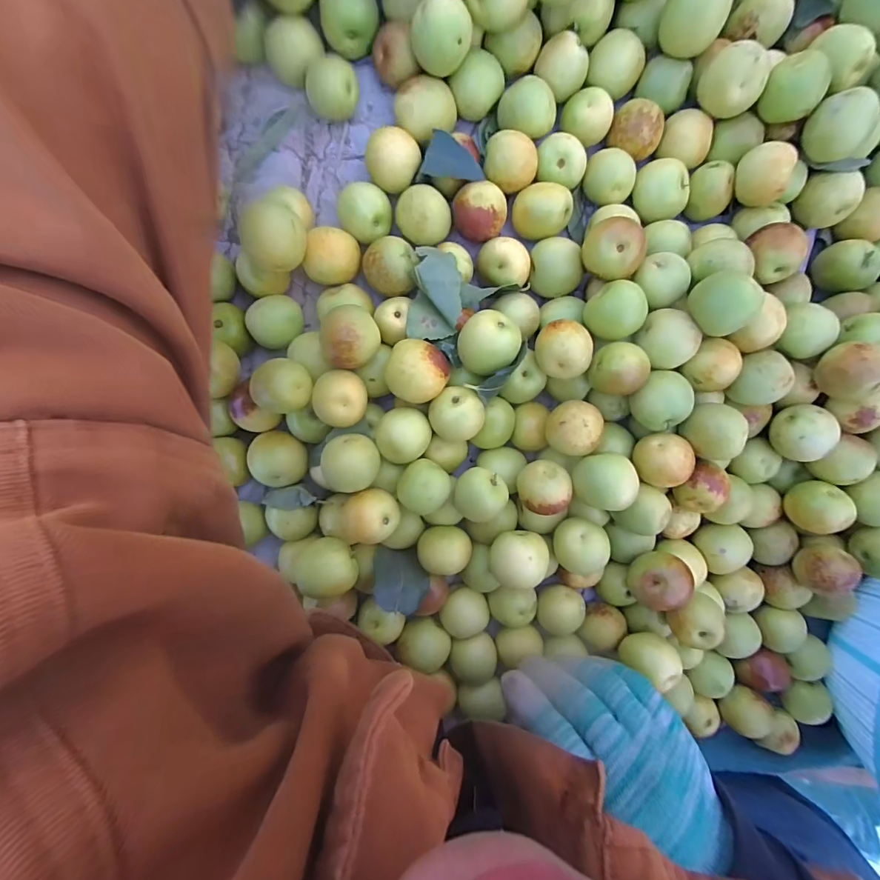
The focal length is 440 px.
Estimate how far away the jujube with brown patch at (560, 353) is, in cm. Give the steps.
Edges: (563, 319), (563, 380)
Real size ~ 3.9 cm
Apparent size = 380 - 319 = 61 px
Distance = focal length * real size / apparent size = 440 * 3.9 / 61 = 28.1 cm
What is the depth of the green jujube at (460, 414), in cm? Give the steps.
Edges: (427, 414), (485, 414)
Real size ~ 3.7 cm
Apparent size = 485 - 427 = 58 px
Distance = focal length * real size / apparent size = 440 * 3.7 / 58 = 28.1 cm
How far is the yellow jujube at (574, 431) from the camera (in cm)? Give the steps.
Edges: (545, 427), (604, 427)
Real size ~ 3.9 cm
Apparent size = 604 - 545 = 59 px
Distance = focal length * real size / apparent size = 440 * 3.9 / 59 = 29.1 cm
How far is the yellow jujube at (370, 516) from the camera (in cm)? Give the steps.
Edges: (341, 516), (400, 516)
Real size ~ 3.9 cm
Apparent size = 400 - 341 = 59 px
Distance = focal length * real size / apparent size = 440 * 3.9 / 59 = 29.1 cm
